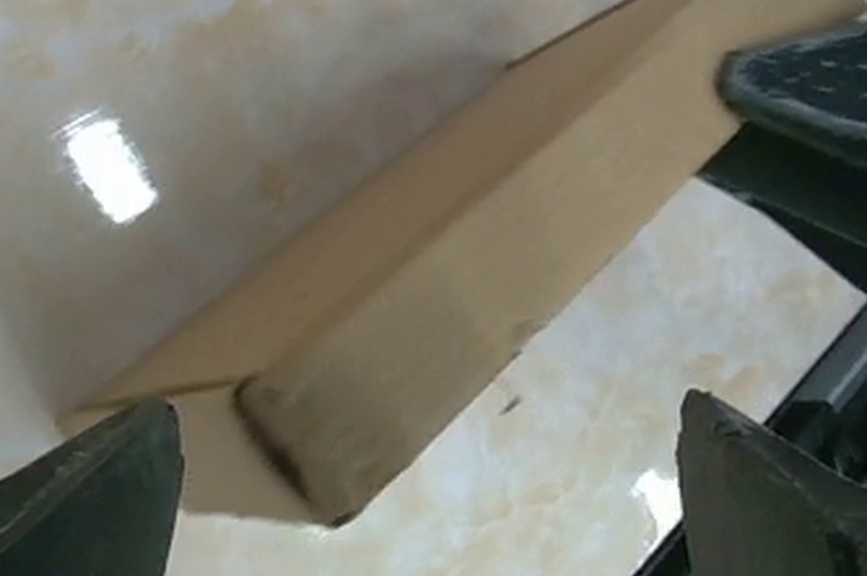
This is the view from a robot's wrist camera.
Work out how far left or right the cardboard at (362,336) is from the claw. In cm, please. Count left as positive. -> 1.1
I need the approach-axis distance from the fingertips to the cardboard. In cm, please. -> 2.8
